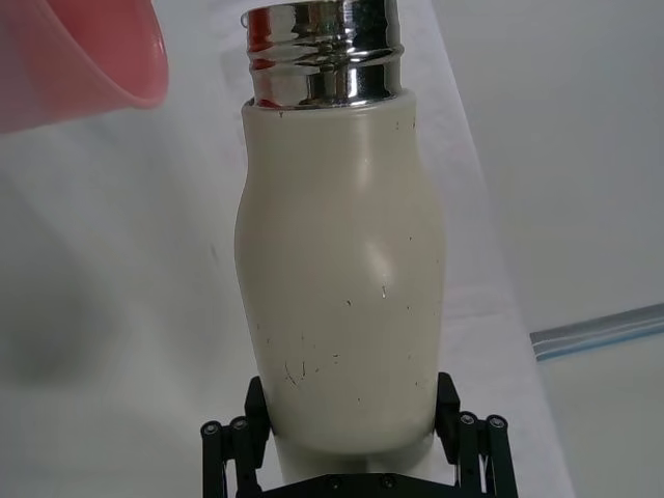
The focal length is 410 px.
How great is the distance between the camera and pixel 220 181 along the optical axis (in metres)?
0.430

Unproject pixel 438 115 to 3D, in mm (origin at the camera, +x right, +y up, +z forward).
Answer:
(141, 192, 560)

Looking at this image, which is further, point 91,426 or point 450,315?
point 450,315

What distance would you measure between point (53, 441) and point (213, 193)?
0.278 m

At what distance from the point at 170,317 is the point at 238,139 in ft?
1.119

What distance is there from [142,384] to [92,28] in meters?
0.169

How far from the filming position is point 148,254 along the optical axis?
25.8cm

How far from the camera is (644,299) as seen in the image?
70.1 centimetres

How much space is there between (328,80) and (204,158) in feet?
1.084

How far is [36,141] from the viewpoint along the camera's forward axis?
0.189 metres

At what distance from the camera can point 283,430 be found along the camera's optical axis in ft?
0.492

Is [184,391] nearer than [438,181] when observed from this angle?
Yes

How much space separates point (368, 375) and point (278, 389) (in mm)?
34

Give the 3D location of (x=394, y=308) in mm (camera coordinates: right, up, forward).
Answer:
(18, -16, 122)

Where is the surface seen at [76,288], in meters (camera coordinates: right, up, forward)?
(-0.121, -0.016, 0.189)

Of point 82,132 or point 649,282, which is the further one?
point 649,282

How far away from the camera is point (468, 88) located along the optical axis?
2.162ft

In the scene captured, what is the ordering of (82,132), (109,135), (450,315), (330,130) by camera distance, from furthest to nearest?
1. (450,315)
2. (109,135)
3. (82,132)
4. (330,130)

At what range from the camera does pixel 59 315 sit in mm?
175

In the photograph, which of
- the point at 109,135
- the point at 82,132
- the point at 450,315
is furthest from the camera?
the point at 450,315

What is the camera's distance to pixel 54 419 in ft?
0.521

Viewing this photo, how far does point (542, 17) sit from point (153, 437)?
754 mm

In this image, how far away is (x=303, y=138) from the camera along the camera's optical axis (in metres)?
0.105
